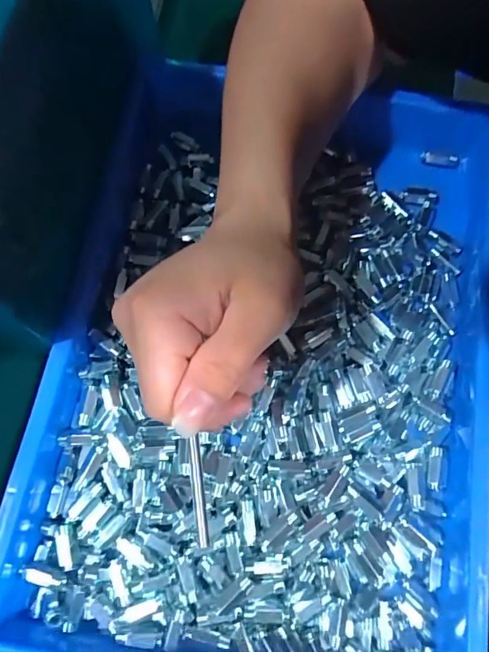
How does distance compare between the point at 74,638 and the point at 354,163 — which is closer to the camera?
the point at 74,638

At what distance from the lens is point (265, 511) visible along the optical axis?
0.280 metres

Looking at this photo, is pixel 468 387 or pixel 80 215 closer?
pixel 468 387

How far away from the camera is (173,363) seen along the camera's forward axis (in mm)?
192

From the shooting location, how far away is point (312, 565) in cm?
27.2

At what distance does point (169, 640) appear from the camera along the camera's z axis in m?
0.253

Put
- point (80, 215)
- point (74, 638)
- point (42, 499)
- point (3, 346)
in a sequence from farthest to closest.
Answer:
point (80, 215) → point (3, 346) → point (42, 499) → point (74, 638)

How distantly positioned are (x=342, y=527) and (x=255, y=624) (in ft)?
0.257

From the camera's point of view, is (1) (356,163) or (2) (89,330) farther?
(1) (356,163)

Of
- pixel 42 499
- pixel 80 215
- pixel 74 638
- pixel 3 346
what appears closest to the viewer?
pixel 74 638

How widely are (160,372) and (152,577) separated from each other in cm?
15.5

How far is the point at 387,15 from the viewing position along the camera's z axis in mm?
307

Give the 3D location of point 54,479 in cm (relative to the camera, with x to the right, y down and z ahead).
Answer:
(-12.7, 10.3, 29.2)

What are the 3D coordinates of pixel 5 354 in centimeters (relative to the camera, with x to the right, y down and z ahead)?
(-17.4, 2.1, 32.7)

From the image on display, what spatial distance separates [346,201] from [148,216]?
15.6 centimetres

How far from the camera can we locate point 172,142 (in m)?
0.384

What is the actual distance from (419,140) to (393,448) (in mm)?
246

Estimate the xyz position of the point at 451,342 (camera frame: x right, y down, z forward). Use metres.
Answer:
(0.151, 0.013, 0.326)

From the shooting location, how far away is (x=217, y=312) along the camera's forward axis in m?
0.198

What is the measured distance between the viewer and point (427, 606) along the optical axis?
0.266 m

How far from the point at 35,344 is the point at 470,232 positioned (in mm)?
330

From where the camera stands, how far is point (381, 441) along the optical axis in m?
0.294

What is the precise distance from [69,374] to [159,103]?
0.736 feet
